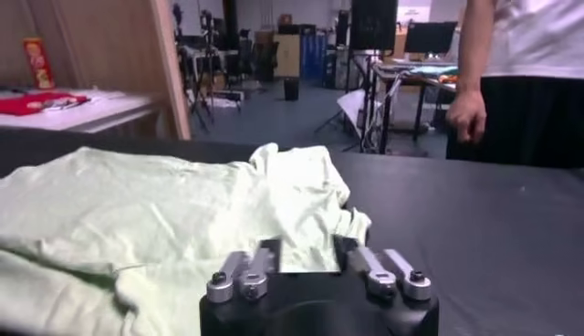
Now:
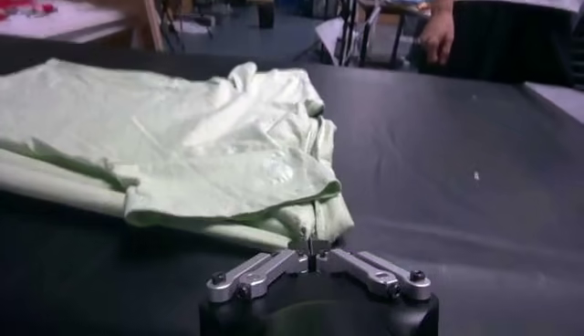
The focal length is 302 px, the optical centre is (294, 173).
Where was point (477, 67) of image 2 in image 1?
[517, 145]
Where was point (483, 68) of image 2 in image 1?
[524, 147]
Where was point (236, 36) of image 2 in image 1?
[263, 109]
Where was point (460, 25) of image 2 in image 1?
[491, 103]
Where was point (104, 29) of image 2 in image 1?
[130, 115]
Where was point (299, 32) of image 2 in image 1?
[322, 103]
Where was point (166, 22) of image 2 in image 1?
[199, 99]
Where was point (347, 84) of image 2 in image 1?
[368, 178]
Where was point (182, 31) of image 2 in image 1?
[213, 106]
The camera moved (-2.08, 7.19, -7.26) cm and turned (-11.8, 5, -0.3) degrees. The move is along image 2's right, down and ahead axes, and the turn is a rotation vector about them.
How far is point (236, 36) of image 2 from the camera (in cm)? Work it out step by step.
Same point in image 1: (263, 109)
Lens distortion: small
Corrected for the turn = (263, 109) rotated by (11.8, -5, 0.3) degrees = (233, 38)
Disparity in x = 233 - 236 = -3 px, too small to triangulate
Depth by eye ~ 425.2 cm
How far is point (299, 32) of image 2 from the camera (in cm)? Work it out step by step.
Same point in image 1: (322, 103)
Lens distortion: small
Corrected for the turn = (322, 103) rotated by (11.8, -5, 0.3) degrees = (297, 34)
Disparity in x = 297 - 299 = -2 px, too small to triangulate
Depth by eye ~ 466.8 cm
